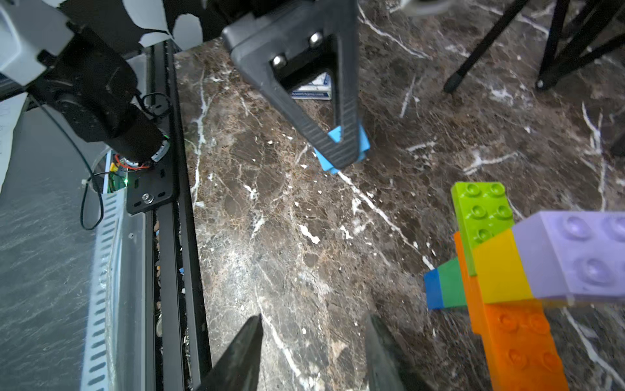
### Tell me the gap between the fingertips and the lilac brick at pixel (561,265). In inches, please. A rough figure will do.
4 in

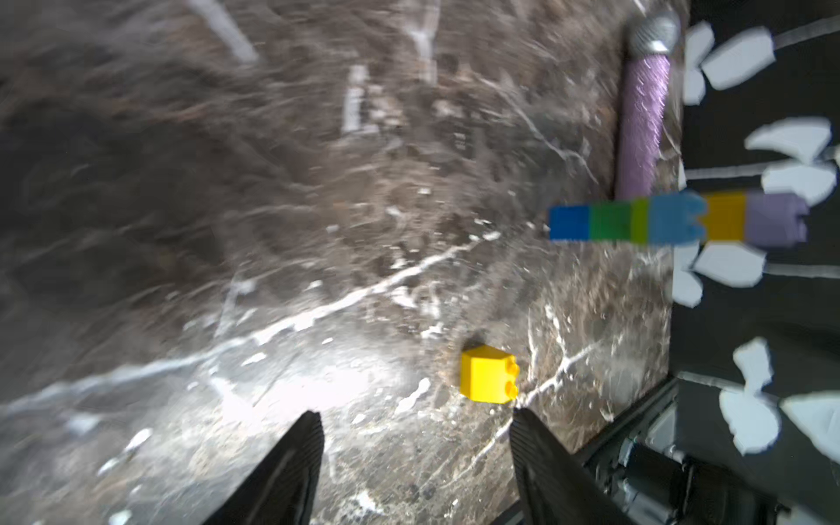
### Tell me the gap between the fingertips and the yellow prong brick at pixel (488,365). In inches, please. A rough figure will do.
6 in

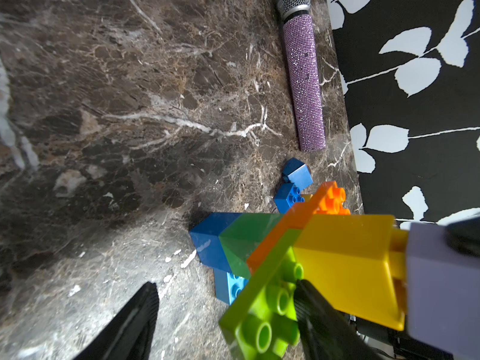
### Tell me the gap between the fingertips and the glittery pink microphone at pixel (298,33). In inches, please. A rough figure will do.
13 in

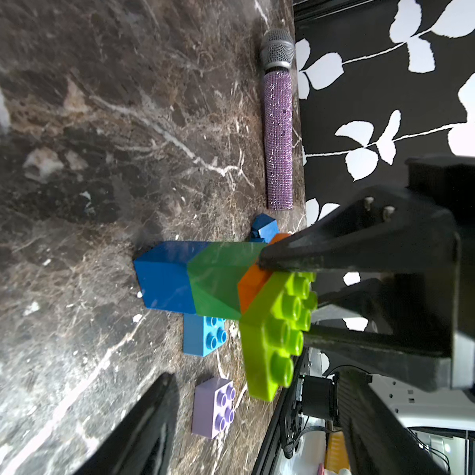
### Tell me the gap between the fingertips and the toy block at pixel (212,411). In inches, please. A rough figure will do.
6 in

